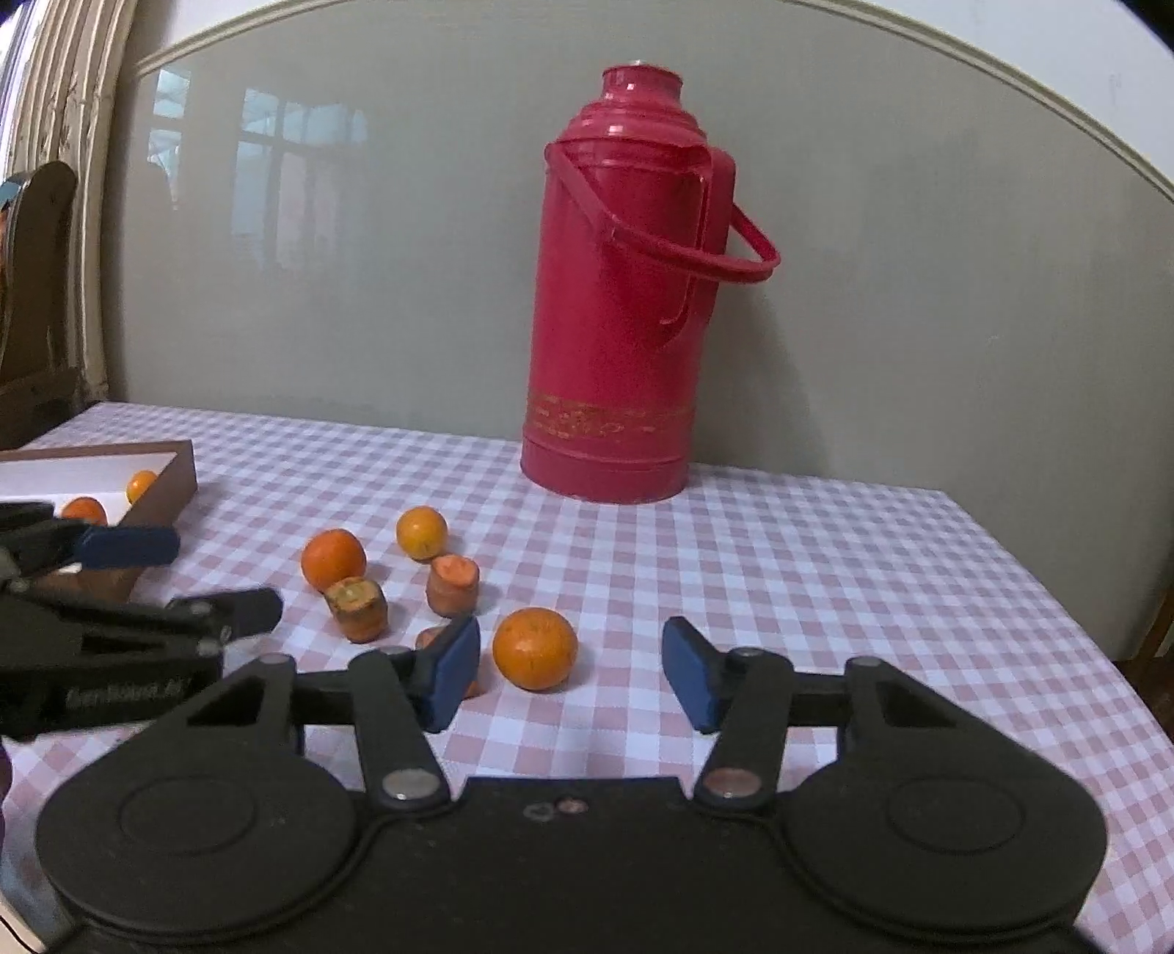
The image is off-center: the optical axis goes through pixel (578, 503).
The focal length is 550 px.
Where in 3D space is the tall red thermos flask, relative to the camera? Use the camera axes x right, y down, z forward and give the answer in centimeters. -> (5.1, -20.8, 36.2)
